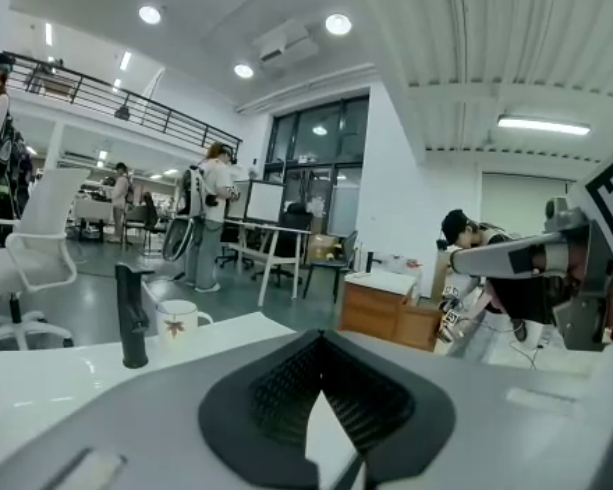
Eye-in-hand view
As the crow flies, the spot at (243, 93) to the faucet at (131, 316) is 24 feet.
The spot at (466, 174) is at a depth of 10 feet.
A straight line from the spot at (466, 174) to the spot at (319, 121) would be 13 feet long.
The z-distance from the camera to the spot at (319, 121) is 17 feet.
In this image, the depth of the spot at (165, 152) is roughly 15 feet.
